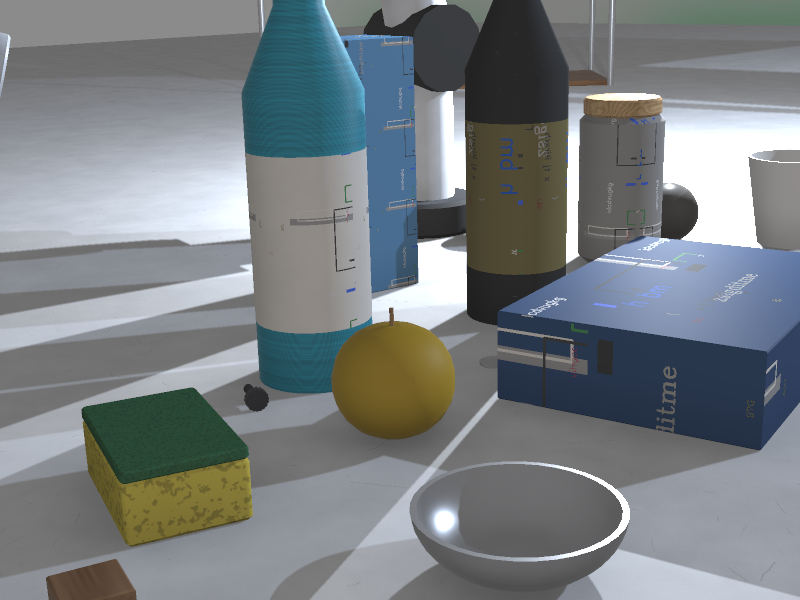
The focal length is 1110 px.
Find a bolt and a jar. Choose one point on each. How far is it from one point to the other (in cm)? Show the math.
Bolt: at (255, 398), depth ≈ 67.5 cm
Jar: at (619, 171), depth ≈ 96.2 cm
Gap across the image ≈ 32.5 cm
Depth gap = 96.2 - 67.5 = 28.7 cm
Total distance = √(gap across the image² + depth gap²) = √(32.5² + 28.7²) = 43.4 cm
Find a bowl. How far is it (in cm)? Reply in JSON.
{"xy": [519, 524], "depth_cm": 51.8}
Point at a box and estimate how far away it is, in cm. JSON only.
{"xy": [663, 340], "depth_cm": 61.8}
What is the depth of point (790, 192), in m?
1.02
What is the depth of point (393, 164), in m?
0.91
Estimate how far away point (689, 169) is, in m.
1.47
